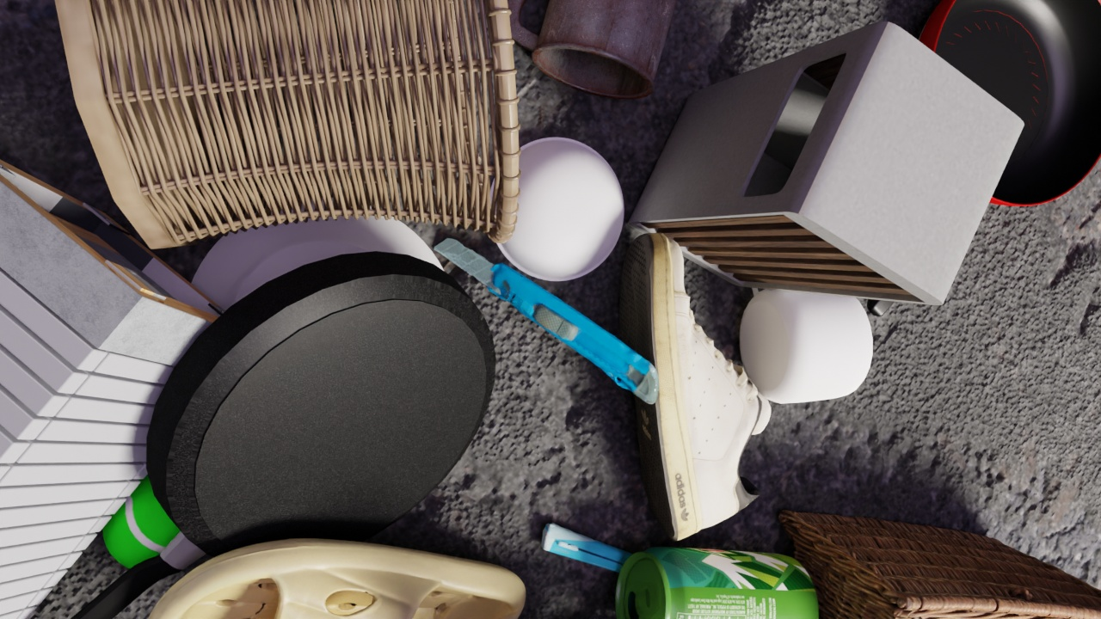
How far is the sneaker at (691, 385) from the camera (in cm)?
60.7
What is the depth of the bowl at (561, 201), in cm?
58.9
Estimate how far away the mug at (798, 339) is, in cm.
63.5
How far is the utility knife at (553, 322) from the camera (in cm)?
56.4
